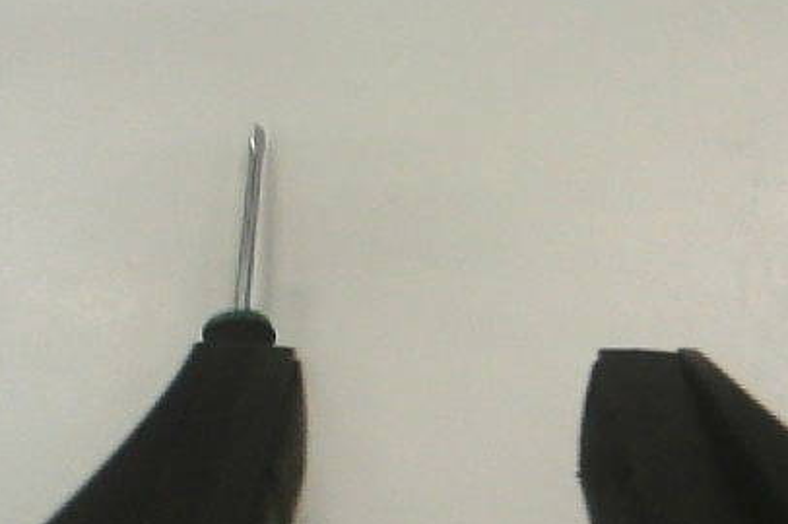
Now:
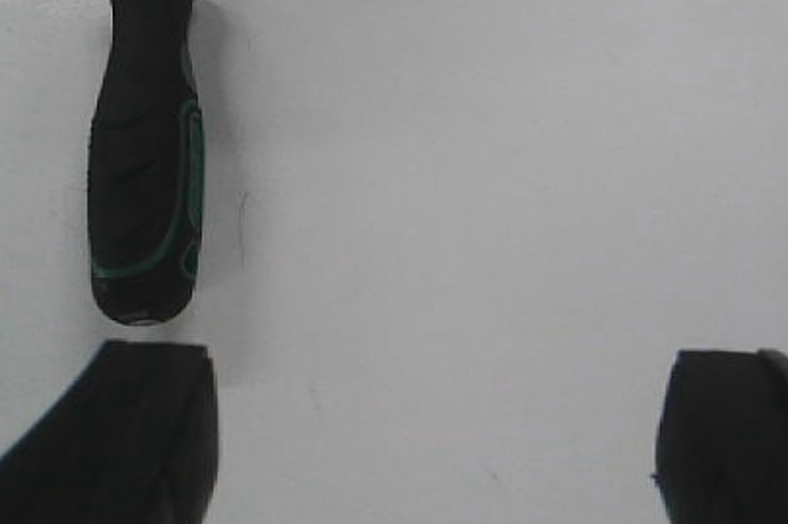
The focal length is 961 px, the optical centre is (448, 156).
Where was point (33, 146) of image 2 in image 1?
hidden
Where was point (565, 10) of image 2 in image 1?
[582, 364]
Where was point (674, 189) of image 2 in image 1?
out of view
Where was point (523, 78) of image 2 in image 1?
[547, 423]
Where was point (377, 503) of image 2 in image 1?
out of view
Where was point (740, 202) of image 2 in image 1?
out of view
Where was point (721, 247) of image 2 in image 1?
out of view
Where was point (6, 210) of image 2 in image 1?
out of view
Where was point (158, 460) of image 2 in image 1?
on the gripper
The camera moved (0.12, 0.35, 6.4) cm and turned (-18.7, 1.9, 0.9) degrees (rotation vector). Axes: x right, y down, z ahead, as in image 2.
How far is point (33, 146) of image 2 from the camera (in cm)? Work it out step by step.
Match in image 1: hidden, so can't triangulate
Depth ≈ 28.9 cm
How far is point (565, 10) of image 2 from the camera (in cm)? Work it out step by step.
Match in image 1: (582, 364)
Lens distortion: small
Corrected for the turn = (582, 364) rotated by (18.7, -1.9, -0.9) degrees = (548, 45)
Disparity in y = 45 − 10 = 35 px
Pixels from centre = 45 − 156 = -111 px
Depth = (focal length × move down − pixels from centre × move ahead) ÷ disparity = (961 × 0.35 − (-111) × 6.4) ÷ 35 = (336.35 − (-710.4)) ÷ 35 = 1046.75 ÷ 35 = 29.9 cm
